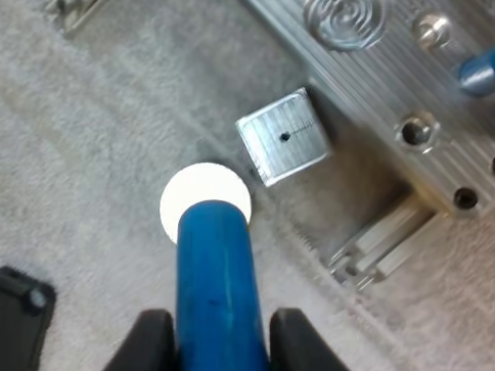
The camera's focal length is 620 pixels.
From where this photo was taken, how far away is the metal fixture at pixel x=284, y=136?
~13.0 inches
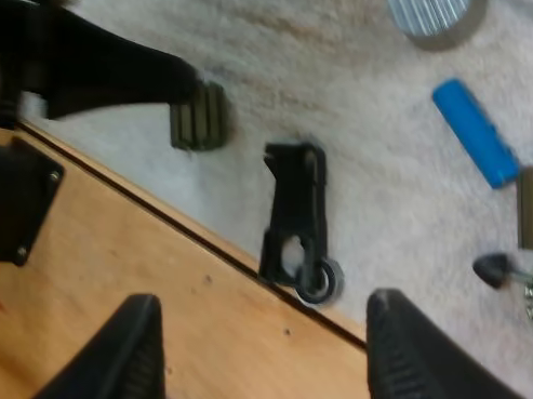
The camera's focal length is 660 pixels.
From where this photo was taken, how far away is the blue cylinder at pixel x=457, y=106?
~14.7 inches
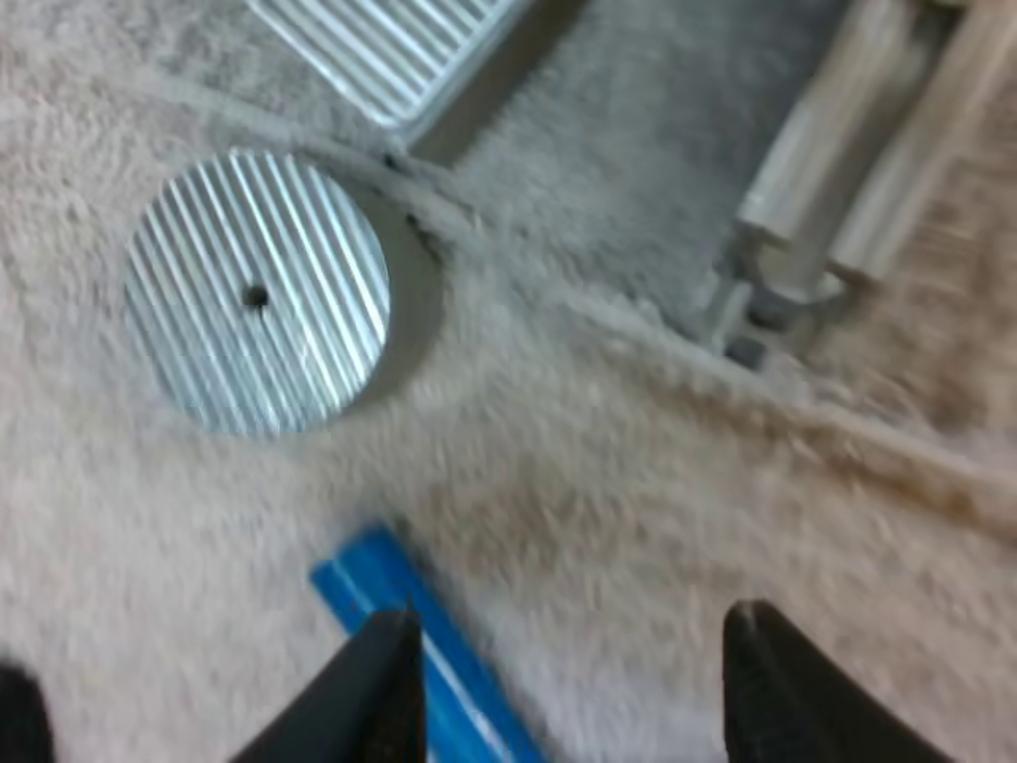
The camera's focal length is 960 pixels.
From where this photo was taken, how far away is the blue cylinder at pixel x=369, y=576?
~7.3 inches
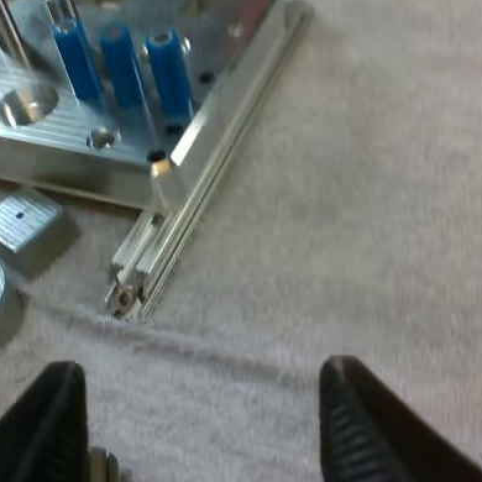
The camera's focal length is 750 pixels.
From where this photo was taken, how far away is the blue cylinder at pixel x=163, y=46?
~15.7 inches
